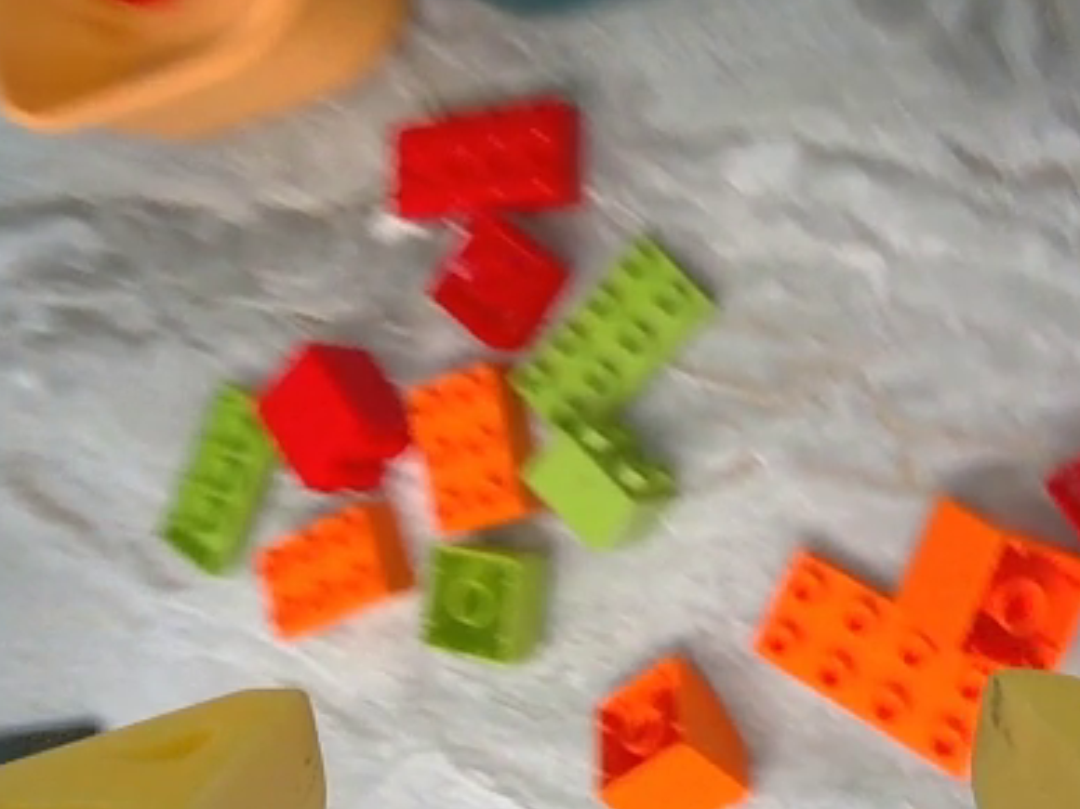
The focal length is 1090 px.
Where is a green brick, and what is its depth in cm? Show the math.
Pixel: (224, 478)
Edges: (193, 563), (253, 403)
Apparent span = √((253 − 193)² + (563 − 403)²) = 171 px
Real span ≈ 6.3 cm
Depth = focal length × real span / apparent span = 1090 × 6.3 / 171 = 40.2 cm
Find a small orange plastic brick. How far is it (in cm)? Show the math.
Pixel: (671, 743)
Edges: (601, 793), (726, 715)
Apparent span = √((726 − 601)² + (793 − 715)²) = 147 px
Real span ≈ 4.0 cm
Depth = focal length × real span / apparent span = 1090 × 4.0 / 147 = 29.7 cm
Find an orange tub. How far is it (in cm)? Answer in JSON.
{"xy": [280, 18], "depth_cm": 32.7}
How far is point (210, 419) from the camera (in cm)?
39.3
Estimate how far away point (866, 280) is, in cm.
30.6
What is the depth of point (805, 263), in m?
0.314
